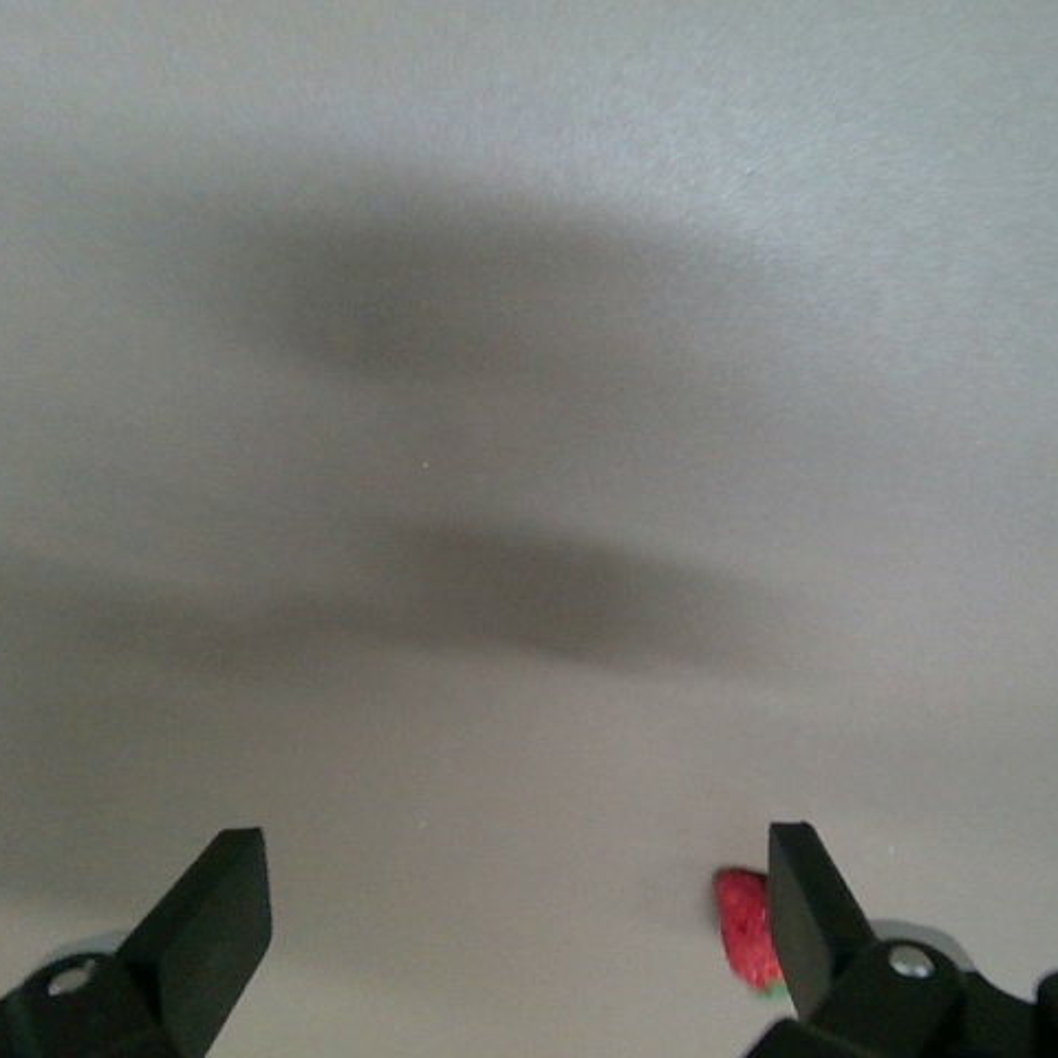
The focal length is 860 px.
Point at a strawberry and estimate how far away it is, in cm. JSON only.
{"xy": [739, 887], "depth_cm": 27.0}
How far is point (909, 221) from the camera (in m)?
0.201
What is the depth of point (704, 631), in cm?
24.1
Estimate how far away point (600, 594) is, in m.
0.237
